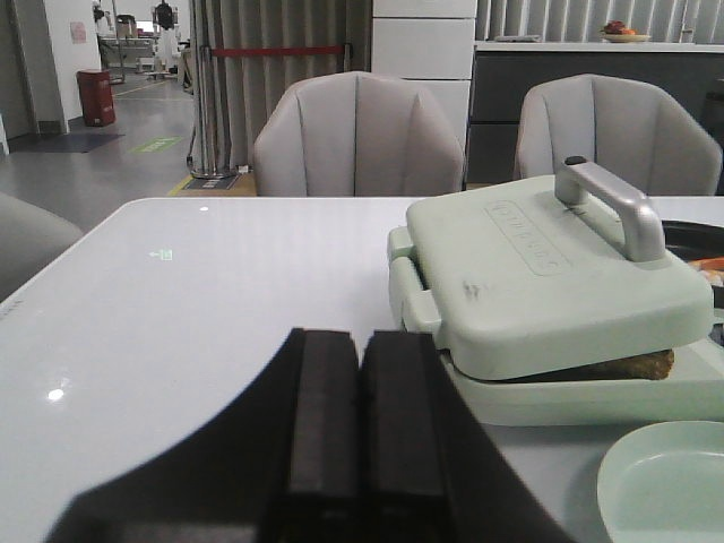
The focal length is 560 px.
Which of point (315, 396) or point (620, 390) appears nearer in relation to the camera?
point (315, 396)

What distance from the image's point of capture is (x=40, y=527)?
1.038 ft

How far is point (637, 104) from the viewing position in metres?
1.366

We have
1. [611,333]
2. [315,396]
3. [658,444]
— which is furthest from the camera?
[658,444]

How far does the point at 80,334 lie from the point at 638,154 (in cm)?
129.4

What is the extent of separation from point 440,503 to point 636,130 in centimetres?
148.4

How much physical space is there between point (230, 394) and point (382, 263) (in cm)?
28.4

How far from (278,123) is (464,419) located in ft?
4.049

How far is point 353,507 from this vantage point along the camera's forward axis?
0.070 m

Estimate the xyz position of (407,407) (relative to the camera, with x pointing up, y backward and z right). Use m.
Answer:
(-0.025, -0.088, 0.007)

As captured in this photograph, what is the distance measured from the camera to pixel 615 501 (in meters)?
0.325

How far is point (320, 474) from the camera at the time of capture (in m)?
0.074

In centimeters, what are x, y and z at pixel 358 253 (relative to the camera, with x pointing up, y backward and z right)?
(-0.7, -69.2, -0.6)

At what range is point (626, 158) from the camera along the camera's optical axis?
1.371 metres

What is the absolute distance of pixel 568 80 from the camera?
1378 mm

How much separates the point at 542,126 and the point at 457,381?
3.575 feet

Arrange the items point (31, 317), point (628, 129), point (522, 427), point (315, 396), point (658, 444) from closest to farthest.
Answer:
point (315, 396) → point (658, 444) → point (522, 427) → point (31, 317) → point (628, 129)

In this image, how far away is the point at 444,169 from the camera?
1.262 meters

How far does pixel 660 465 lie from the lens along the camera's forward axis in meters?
0.353

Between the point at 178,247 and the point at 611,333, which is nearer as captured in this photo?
the point at 611,333

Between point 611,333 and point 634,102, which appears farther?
point 634,102

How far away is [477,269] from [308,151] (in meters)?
0.973

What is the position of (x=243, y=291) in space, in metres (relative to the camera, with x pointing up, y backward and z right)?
(-0.045, -0.594, -0.126)
